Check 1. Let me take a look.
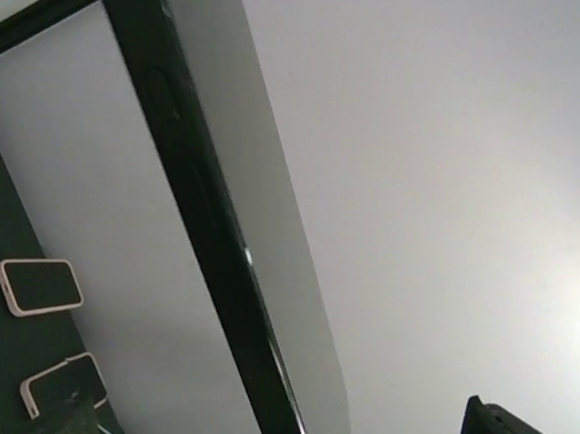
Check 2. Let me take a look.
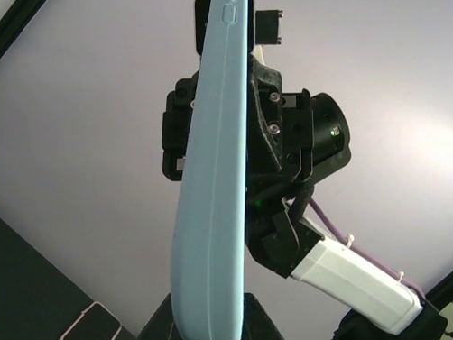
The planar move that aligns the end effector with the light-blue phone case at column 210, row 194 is 0.0cm left and 3.9cm up.
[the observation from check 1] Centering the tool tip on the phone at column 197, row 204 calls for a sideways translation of 1.1cm left.
